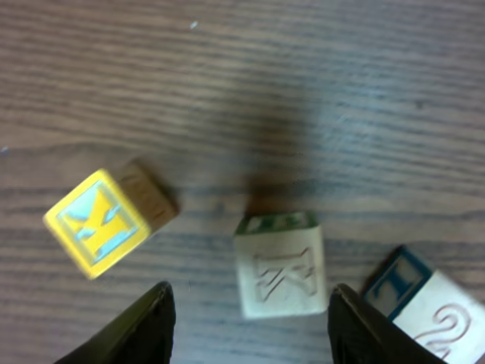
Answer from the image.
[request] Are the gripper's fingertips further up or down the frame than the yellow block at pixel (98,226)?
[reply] Down.
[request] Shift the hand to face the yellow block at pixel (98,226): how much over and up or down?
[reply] 5.3 centimeters left / 0.9 centimeters up.
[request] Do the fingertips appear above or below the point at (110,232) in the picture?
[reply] Below.
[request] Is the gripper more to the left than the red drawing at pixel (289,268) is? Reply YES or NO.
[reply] YES.
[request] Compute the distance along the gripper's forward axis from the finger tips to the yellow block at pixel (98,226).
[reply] 2.5 centimeters.
